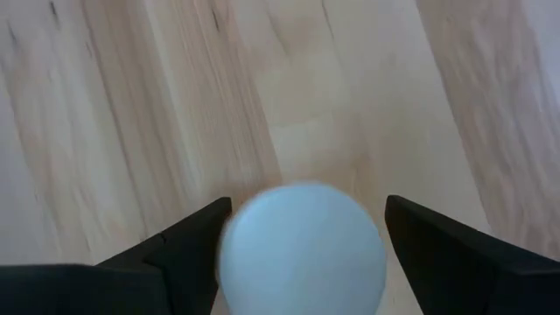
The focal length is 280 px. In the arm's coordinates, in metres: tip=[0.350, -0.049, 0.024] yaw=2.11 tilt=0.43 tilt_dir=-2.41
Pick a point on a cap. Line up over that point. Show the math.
Cap: at (301, 245)
Where the gripper would land: (308, 210)
Error right in the image ≈ -0.002 m
Error up in the image ≈ -0.005 m
Image right, in the arm's axes = (cos(yaw), sin(yaw)) = (cos(2.11), sin(2.11)) = (-0.513, 0.858)
Image up, in the arm's axes = (-sin(yaw), cos(yaw)) = (-0.858, -0.513)
Move = error right × image right + error up × image up = -0.002 × (-0.513, 0.858) + (-0.005) × (-0.858, -0.513) = (0.005, 0.001) m
Target = tip + move = (0.350, -0.049) + (0.005, 0.001) = (0.355, -0.048) m
Length of the move = √(0.005² + 0.001²) = 0.005 m
Lined up before moving (within 0.02 m)? 0.005 < 0.02, so yes
